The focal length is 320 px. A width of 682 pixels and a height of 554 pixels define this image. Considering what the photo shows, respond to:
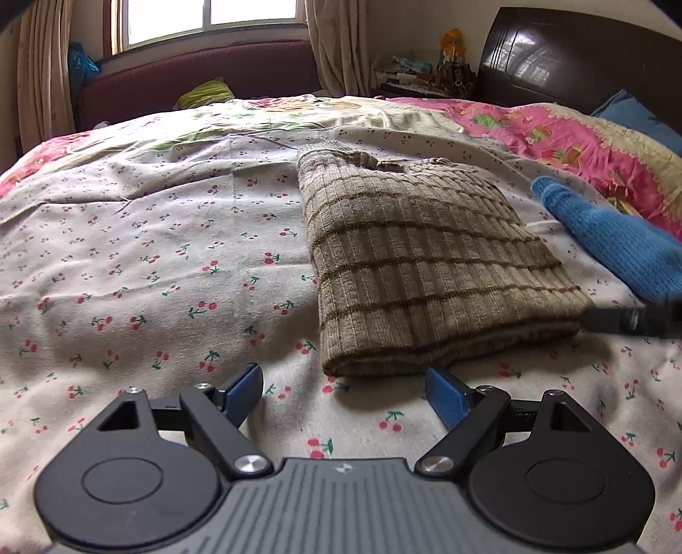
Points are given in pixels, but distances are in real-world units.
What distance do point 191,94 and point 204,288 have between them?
185.3 centimetres

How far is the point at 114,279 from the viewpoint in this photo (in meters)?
0.21

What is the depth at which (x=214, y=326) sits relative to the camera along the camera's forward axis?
178 millimetres

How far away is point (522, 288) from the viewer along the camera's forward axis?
0.17 m

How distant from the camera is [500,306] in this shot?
164mm

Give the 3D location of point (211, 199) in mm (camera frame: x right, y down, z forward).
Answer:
(-136, -99, 296)

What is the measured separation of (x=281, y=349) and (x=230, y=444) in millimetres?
109

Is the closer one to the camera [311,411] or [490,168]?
[311,411]

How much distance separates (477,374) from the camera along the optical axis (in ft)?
0.52

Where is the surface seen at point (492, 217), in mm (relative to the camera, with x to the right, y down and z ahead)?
(116, -61, 223)

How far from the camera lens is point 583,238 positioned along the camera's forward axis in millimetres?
271

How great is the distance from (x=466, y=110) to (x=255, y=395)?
998 mm

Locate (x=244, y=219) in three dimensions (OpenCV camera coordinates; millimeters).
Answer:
(-88, -67, 266)

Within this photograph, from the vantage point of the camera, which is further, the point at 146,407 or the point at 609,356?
the point at 609,356

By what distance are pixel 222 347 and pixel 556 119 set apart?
0.86m

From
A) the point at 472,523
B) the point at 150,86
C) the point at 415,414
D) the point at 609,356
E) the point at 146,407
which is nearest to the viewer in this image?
the point at 472,523

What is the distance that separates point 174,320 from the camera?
177 mm

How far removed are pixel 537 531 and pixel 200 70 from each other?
2.18 m

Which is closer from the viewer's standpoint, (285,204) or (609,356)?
(609,356)

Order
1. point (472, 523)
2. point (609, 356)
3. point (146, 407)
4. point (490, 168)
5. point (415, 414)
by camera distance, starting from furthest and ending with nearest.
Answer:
point (490, 168) → point (609, 356) → point (415, 414) → point (146, 407) → point (472, 523)

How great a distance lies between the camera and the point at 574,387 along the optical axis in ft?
0.46

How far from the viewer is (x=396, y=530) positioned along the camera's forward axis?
4.2cm

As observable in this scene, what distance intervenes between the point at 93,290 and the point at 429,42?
2167 mm
